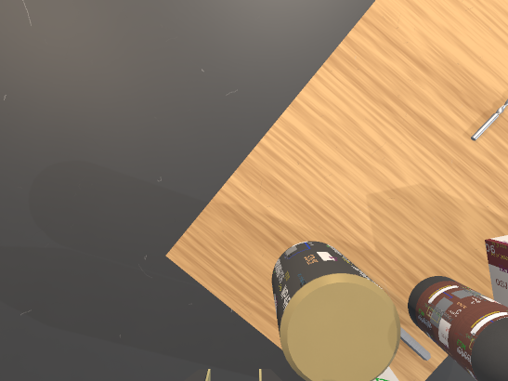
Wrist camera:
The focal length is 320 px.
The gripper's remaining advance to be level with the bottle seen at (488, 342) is 54mm.
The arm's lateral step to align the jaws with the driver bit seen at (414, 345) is 159mm right.
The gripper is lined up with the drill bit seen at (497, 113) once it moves 226mm right and 147mm up.
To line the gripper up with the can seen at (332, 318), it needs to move 56mm right.
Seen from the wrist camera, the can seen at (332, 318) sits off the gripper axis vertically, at 7mm up.
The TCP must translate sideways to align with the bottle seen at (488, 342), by 159mm right.
